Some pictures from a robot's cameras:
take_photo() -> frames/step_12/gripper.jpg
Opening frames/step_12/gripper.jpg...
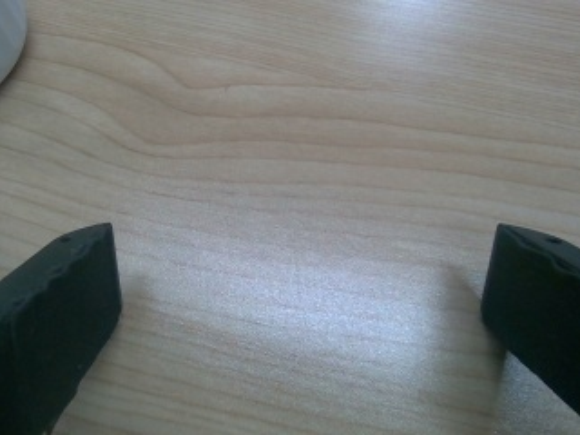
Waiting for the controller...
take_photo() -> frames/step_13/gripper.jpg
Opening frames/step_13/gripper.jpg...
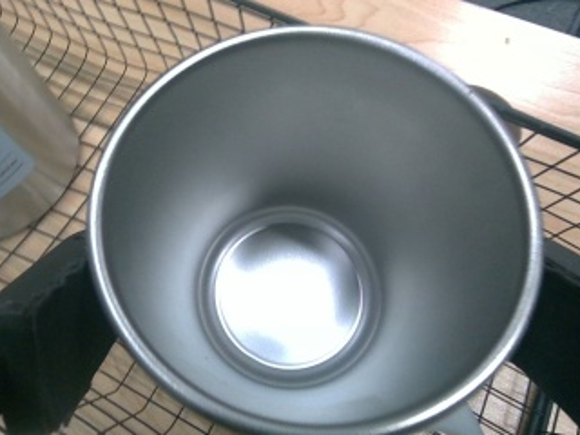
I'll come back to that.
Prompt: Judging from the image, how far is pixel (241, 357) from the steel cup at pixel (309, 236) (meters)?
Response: 0.043 metres.

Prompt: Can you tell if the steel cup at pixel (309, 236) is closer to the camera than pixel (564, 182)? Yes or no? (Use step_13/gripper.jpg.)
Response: Yes.

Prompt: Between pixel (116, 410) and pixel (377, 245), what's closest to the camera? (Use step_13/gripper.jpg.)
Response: Pixel (377, 245).

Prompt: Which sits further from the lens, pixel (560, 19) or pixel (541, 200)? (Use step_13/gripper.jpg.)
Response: Pixel (560, 19).

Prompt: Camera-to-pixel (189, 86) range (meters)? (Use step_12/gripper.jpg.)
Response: 0.132 metres.

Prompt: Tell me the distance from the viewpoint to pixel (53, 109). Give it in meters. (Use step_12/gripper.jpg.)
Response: 0.125 metres.

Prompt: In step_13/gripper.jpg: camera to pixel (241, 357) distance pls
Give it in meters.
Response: 0.111 metres.

